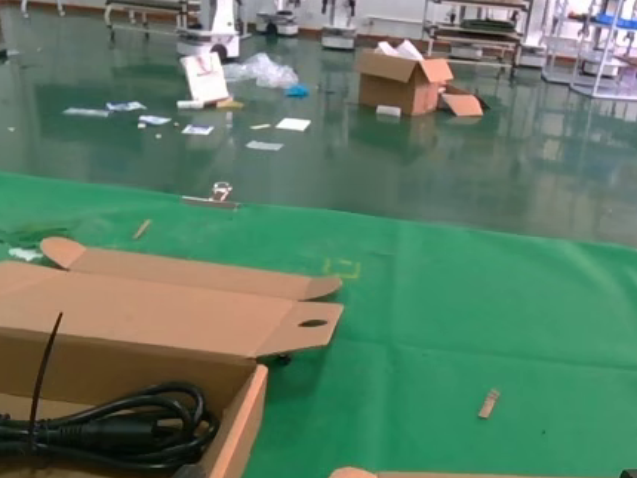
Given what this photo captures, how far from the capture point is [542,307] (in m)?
0.571

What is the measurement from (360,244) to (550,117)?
4.268m

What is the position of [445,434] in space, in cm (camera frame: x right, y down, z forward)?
(9.1, 14.0, 40.9)

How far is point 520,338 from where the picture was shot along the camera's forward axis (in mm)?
521

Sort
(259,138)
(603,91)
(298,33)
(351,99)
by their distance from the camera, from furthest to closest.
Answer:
(298,33), (603,91), (351,99), (259,138)

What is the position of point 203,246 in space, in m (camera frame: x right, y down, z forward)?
(-0.126, 0.008, 0.659)

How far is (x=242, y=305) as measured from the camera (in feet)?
1.733

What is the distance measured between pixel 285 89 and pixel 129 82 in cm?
115.9

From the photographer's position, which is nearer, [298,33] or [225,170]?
[225,170]

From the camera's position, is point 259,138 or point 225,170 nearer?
point 225,170

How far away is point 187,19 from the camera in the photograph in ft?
19.235

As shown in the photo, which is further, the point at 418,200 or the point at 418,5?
the point at 418,5

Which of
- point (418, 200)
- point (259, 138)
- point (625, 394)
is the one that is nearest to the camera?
point (625, 394)

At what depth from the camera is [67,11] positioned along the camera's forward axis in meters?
6.658

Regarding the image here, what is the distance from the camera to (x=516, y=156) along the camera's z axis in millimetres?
3598

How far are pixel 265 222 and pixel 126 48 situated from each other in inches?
211.83

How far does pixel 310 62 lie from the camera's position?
18.164 feet

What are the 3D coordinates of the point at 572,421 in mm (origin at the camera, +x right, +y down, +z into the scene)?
(193, 139, 424)

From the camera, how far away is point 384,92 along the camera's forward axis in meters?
4.247

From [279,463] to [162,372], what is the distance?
0.331 ft

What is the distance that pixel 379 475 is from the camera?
1.223 feet

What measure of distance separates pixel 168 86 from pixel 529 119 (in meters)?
2.763

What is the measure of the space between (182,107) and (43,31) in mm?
2775
